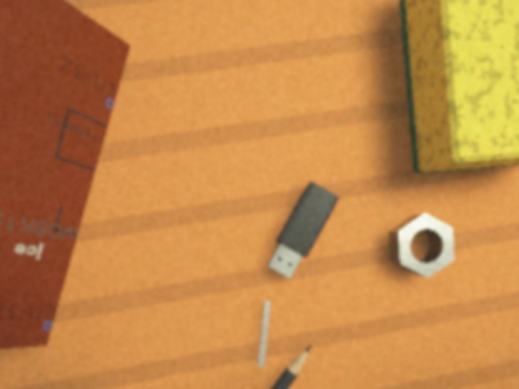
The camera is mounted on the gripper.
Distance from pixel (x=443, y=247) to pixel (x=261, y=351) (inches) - 4 in
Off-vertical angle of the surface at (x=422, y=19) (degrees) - 0 degrees
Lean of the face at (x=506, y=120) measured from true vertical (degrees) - 90 degrees
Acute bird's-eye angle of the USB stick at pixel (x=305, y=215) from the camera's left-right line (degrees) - 61 degrees
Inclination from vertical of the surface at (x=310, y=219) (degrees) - 89 degrees
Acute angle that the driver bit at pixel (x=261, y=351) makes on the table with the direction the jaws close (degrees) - 85 degrees
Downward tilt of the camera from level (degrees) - 83 degrees
